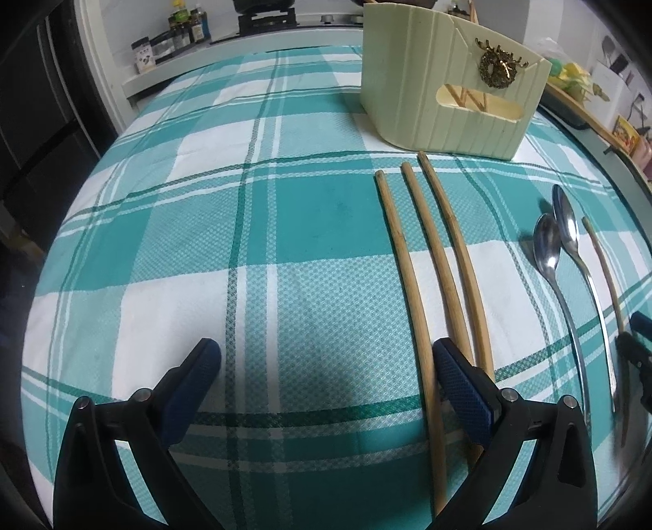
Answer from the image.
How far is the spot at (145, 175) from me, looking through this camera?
0.188 m.
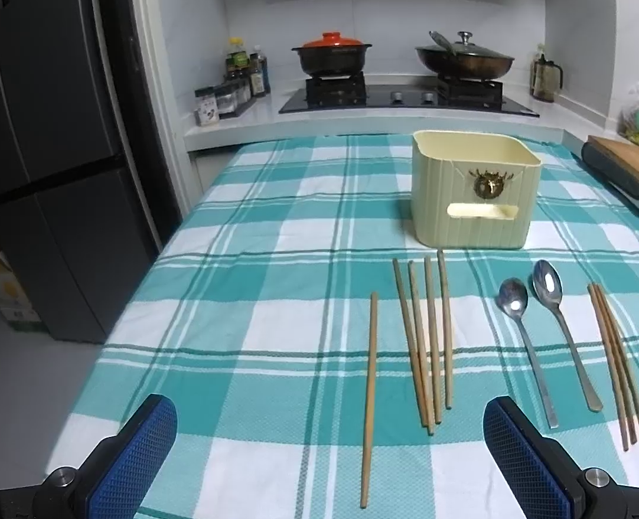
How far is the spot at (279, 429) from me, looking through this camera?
0.273 m.
